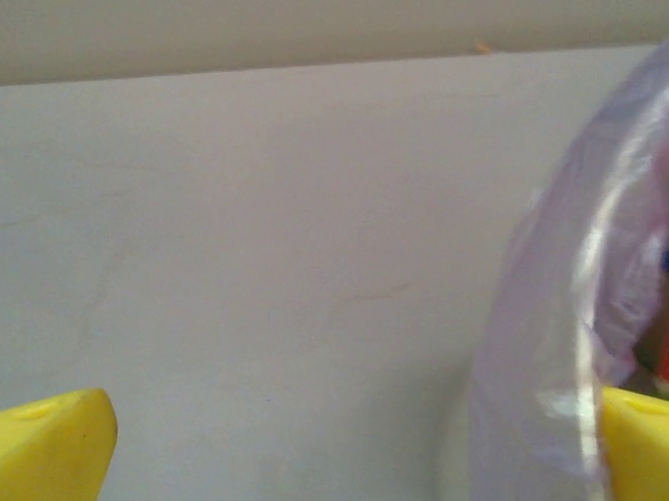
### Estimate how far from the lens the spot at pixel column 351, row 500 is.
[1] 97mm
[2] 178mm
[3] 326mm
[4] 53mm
3

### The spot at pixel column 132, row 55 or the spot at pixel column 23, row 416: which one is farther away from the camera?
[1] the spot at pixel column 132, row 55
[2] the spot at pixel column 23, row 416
1

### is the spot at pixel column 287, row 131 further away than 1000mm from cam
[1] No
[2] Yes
1

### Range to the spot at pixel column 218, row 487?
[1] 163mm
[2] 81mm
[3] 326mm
3

